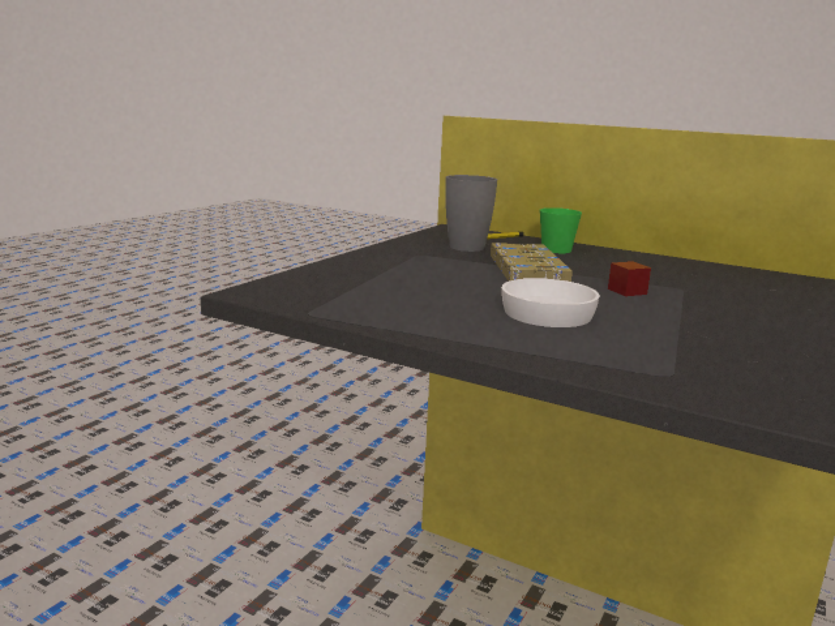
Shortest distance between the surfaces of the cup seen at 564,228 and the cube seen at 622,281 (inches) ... 9.3
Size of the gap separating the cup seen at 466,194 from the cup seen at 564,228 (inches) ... 3.6
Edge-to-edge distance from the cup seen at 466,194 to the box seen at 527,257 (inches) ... 1.5
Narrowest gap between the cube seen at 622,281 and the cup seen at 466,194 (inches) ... 11.6
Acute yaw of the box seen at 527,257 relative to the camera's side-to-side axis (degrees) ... 86
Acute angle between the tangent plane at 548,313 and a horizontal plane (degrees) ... 80
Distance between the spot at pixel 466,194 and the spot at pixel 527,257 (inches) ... 7.2
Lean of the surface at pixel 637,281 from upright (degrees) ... 0
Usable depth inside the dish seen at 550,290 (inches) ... 1.0
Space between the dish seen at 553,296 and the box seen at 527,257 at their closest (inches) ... 3.5
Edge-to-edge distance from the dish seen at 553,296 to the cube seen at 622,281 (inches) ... 4.2
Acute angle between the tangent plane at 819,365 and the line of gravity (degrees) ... 90
